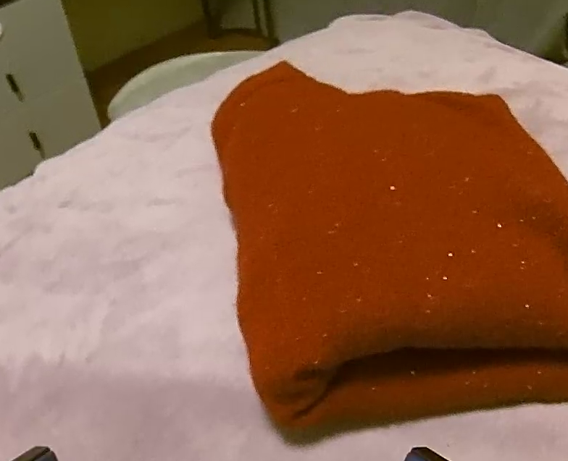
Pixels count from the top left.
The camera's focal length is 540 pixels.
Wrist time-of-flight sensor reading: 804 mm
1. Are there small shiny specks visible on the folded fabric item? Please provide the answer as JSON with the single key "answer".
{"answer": "yes"}
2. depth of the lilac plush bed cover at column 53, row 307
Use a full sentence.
Relative to the camera, the lilac plush bed cover at column 53, row 307 sits at a depth of 0.315 m.
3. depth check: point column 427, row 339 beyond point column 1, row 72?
nope
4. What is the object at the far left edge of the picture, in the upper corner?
It is a white piece of furniture with drawers and dark handles.
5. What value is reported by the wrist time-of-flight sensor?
The wrist time-of-flight sensor reports a value of 804 mm.
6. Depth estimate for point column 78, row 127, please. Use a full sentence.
Looking through the camera, point column 78, row 127 is about 1.408 m away.
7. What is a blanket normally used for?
A blanket is normally used for keeping a person warm, particularly in bed.
